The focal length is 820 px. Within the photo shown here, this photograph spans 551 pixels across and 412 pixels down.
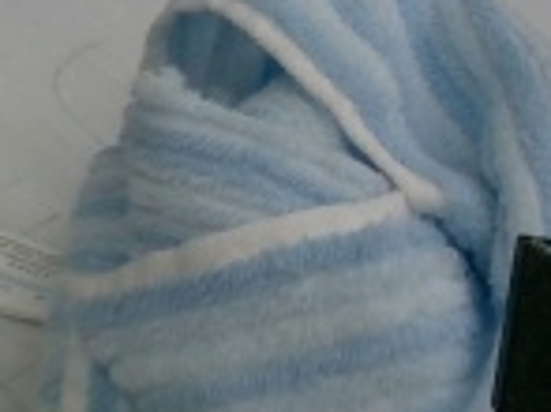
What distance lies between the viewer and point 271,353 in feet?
0.501

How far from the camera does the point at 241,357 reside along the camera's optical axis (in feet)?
0.499

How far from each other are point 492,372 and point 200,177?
0.221ft

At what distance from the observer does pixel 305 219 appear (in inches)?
6.05

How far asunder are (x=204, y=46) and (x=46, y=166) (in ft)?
0.304

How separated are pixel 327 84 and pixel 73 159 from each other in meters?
0.114

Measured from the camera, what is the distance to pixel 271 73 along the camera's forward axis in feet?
0.590

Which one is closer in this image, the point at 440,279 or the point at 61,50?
the point at 440,279

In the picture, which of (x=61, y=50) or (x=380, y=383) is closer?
(x=380, y=383)

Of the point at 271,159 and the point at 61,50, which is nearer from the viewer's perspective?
the point at 271,159

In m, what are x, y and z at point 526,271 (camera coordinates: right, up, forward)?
(0.030, -0.008, 0.105)

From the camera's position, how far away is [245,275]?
0.153 metres

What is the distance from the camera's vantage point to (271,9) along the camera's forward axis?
177 millimetres

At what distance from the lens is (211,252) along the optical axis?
0.152 metres

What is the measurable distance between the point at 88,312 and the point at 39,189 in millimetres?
95

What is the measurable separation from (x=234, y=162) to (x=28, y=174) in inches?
4.48

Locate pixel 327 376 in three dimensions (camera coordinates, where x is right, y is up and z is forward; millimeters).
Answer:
(9, -32, 154)

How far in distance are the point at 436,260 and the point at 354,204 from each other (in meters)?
0.020

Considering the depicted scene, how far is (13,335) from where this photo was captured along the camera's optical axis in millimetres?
206

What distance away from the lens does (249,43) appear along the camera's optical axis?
0.179 meters

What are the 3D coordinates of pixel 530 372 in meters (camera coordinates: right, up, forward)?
(0.029, -0.020, 0.102)
